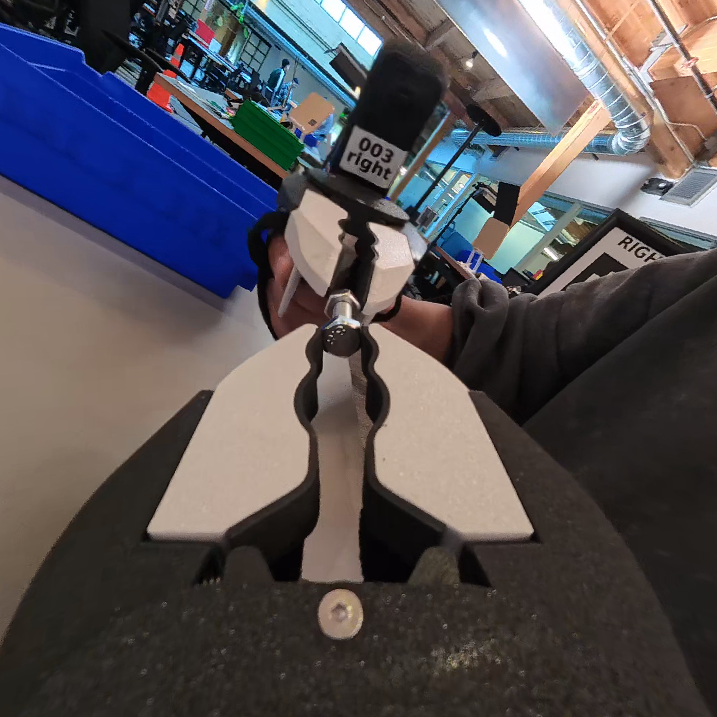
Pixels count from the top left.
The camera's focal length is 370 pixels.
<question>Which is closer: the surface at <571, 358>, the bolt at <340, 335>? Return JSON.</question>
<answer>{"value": "bolt at <340, 335>"}</answer>
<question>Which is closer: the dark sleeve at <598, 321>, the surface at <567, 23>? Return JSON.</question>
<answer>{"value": "dark sleeve at <598, 321>"}</answer>
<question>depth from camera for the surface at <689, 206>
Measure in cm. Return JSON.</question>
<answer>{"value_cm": 376}</answer>
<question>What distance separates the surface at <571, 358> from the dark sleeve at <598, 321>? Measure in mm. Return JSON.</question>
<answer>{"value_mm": 48}</answer>
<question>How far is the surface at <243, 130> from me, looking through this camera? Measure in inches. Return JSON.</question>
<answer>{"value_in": 60}</answer>
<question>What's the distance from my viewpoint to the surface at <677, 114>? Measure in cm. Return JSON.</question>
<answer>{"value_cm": 372}</answer>
